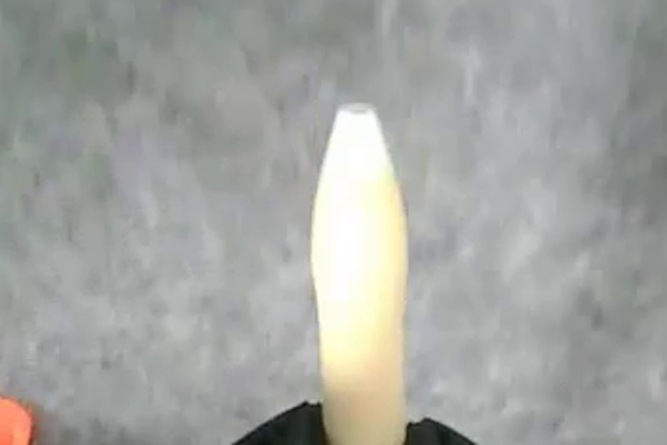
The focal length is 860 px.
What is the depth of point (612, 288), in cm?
19.8
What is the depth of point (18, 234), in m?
0.205
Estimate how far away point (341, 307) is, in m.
0.118
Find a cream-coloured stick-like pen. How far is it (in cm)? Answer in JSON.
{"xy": [360, 244], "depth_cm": 11.3}
